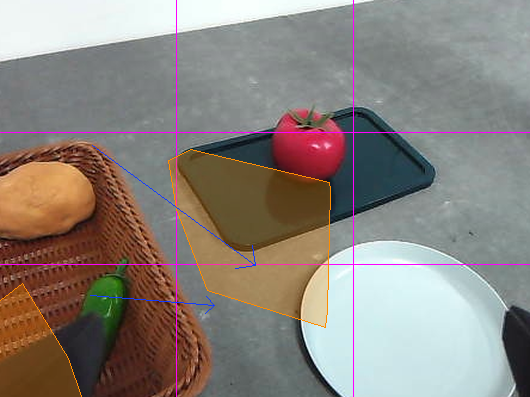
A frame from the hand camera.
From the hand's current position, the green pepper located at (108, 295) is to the left.
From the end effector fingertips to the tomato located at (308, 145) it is 17.3 inches.
